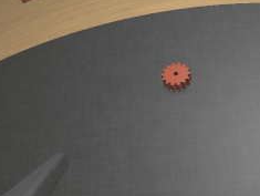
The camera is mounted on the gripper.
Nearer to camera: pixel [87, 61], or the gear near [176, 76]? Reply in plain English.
Of the gear near [176, 76] and pixel [87, 61], the one nearer the lens is the gear near [176, 76].
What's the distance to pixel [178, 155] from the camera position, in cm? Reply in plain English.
Measured from the camera, pixel [178, 155] is 25.4 cm away.
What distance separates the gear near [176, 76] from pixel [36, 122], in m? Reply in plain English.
Pixel [36, 122] lies at a distance from the gear near [176, 76] of about 0.234 m.
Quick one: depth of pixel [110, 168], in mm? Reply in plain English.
Pixel [110, 168] lies at roughly 273 mm from the camera.
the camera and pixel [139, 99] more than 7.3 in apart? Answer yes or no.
Yes
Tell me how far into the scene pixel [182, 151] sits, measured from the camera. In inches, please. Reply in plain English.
Seen from the camera, pixel [182, 151] lies at a depth of 10.1 in.
